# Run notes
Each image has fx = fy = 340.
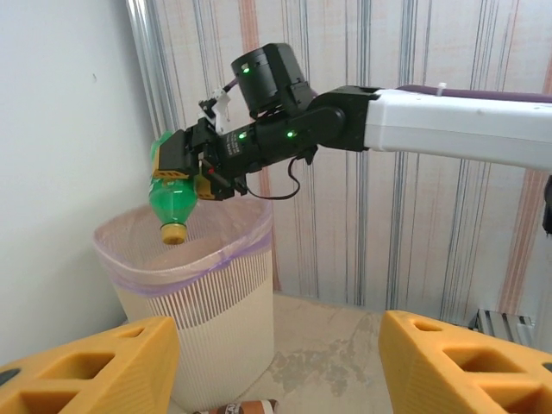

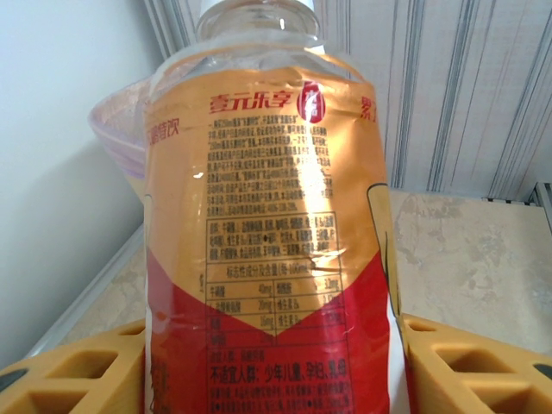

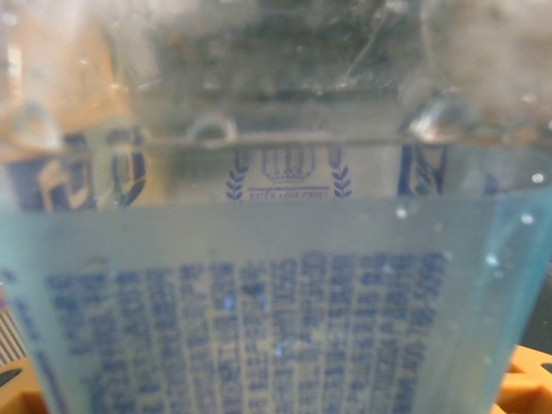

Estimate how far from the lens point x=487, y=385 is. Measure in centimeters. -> 5.7 cm.
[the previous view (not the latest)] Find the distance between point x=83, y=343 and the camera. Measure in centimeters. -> Its depth is about 7.4 cm.
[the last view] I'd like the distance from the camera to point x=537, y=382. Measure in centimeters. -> Close to 5.7 cm.
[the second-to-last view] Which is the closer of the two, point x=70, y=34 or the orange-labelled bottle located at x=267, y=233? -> It looks like the orange-labelled bottle located at x=267, y=233 is nearer.
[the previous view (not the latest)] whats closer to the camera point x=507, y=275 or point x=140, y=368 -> The closer one is point x=140, y=368.
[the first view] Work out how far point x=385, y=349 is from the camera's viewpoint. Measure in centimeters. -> Looks like 8.9 cm.
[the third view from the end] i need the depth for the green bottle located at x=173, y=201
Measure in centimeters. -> That's 42.4 cm.
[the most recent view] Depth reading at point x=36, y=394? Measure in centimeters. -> About 5.9 cm.
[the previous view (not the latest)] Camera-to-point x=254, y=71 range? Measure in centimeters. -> I'd estimate 6.2 cm.
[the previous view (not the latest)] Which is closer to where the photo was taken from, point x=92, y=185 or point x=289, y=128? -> point x=289, y=128
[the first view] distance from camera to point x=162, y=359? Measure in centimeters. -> Point x=162, y=359 sits about 8.4 cm away.
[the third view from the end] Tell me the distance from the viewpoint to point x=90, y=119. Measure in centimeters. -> Approximately 71.7 cm.
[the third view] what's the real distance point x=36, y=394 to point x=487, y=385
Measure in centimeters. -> roughly 7.9 cm
